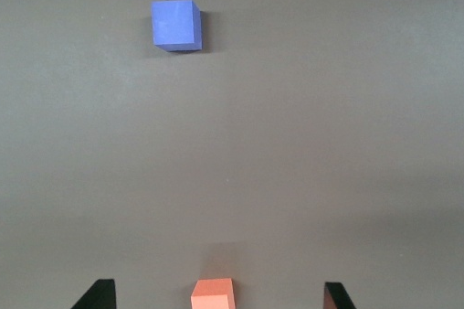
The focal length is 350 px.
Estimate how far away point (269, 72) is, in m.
0.56
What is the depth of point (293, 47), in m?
0.56
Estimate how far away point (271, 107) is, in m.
0.57
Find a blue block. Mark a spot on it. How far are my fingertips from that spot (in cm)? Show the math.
Where the fingertips would meet: at (222, 288), depth ≈ 16.4 cm
Blue block: at (175, 16), depth ≈ 50.0 cm
Forward = object depth - fingertip depth = 50.0 - 16.4 = 33.6 cm
Right of the fingertips ≈ -8.9 cm
Down from the fingertips ≈ -26.2 cm
Straight-line distance = sqrt(forward^2 + right^2 + down^2) = sqrt(33.6^2 + (-8.9)^2 + (-26.2)^2) = 43.5 cm
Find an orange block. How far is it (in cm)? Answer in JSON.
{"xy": [212, 297], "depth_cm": 56.7}
